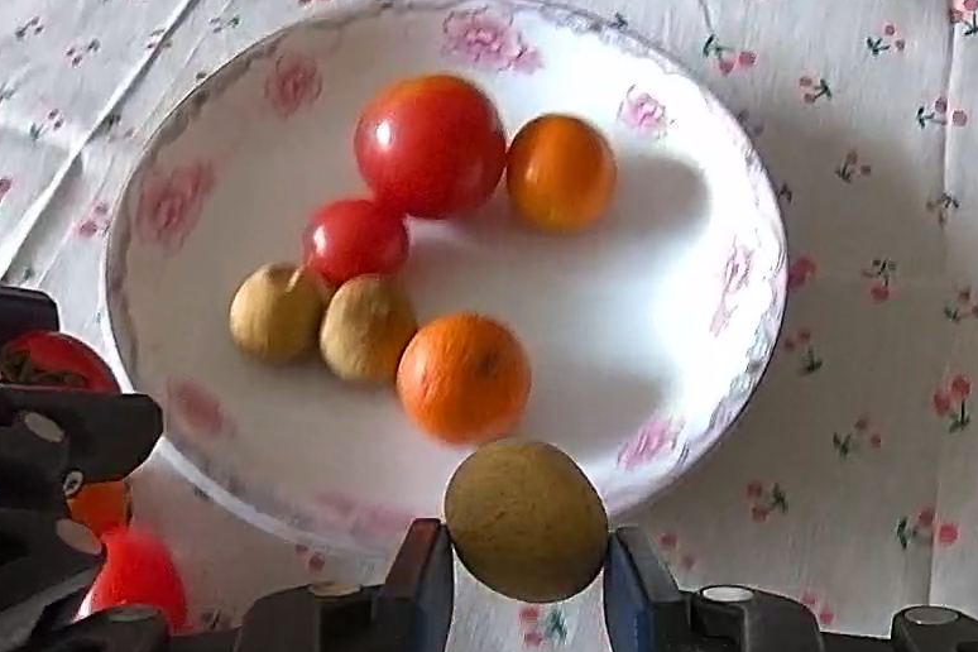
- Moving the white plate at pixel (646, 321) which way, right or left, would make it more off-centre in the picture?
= right
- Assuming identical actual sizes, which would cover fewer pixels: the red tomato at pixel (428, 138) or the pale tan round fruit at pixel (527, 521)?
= the red tomato
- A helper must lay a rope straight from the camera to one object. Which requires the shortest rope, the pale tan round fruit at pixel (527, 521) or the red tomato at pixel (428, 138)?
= the pale tan round fruit
